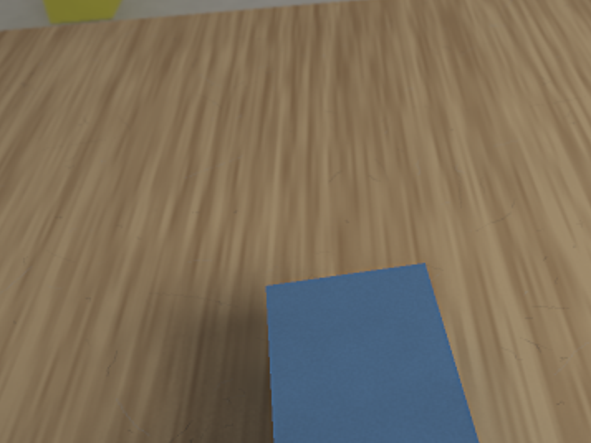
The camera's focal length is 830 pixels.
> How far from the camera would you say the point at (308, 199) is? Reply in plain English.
The range from the camera to the point at (308, 199) is 27.7 centimetres.
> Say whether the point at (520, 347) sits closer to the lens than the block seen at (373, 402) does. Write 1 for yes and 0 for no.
0
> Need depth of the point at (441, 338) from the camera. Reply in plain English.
The distance from the camera to the point at (441, 338) is 18.4 centimetres.
